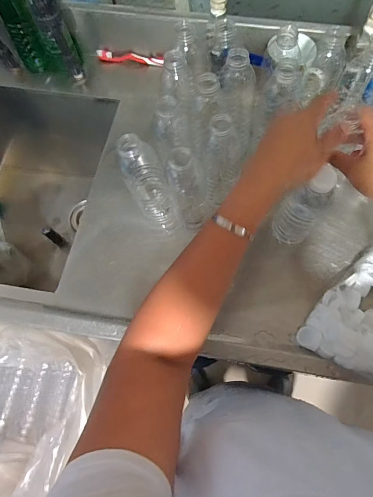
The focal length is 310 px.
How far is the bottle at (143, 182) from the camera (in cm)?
49.5
